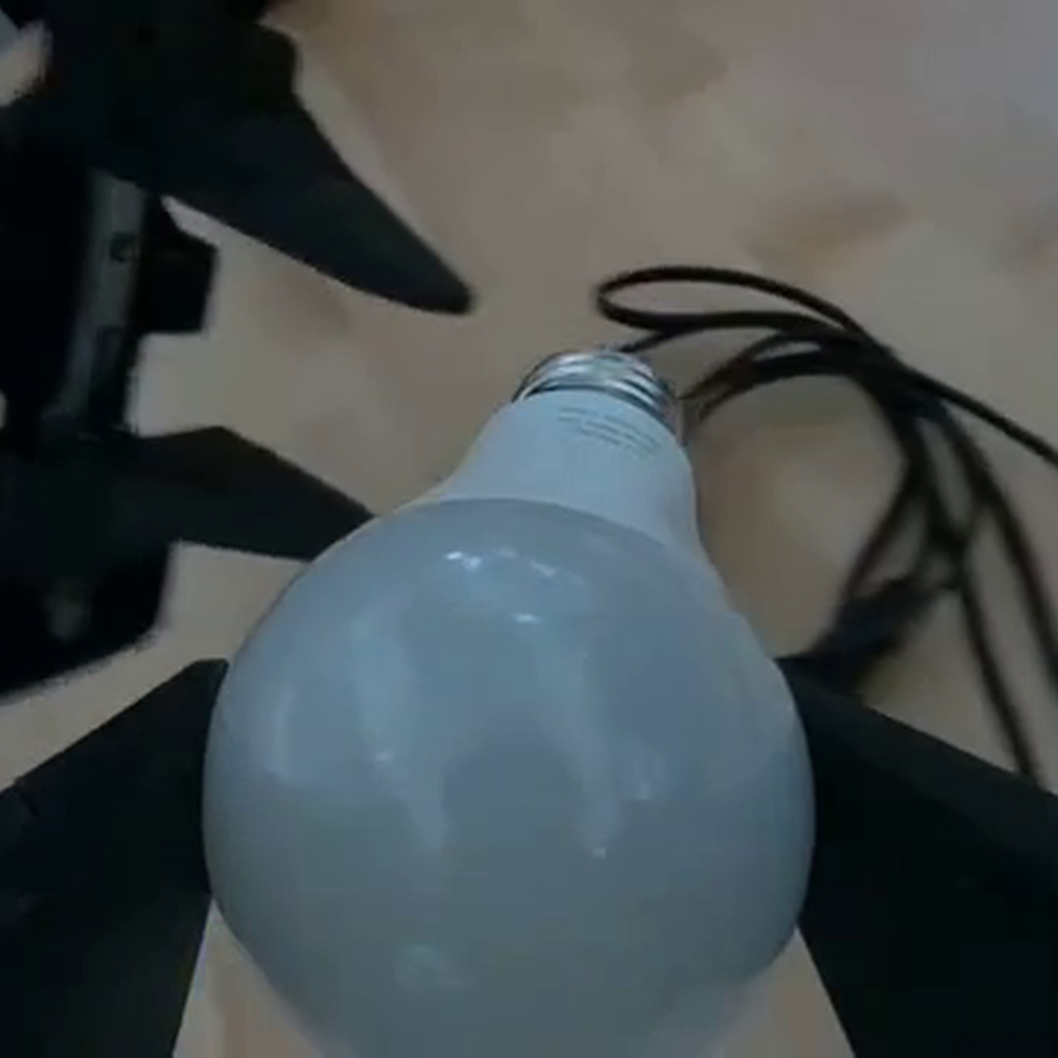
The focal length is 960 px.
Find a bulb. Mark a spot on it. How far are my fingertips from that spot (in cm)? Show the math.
Where the fingertips would meet: at (489, 697), depth ≈ 10.9 cm
Bulb: at (506, 777), depth ≈ 7.4 cm
Ahead = object depth - fingertip depth = 7.4 - 10.9 = -3.5 cm
Right of the fingertips ≈ -0.2 cm
Down from the fingertips ≈ 0.0 cm
Straight-line distance = sqrt(ahead^2 + right^2 + down^2) = sqrt((-3.5)^2 + (-0.2)^2 + 0.0^2) = 3.5 cm
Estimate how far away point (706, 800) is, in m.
0.07
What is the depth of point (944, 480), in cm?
24.6
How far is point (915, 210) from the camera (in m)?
0.28
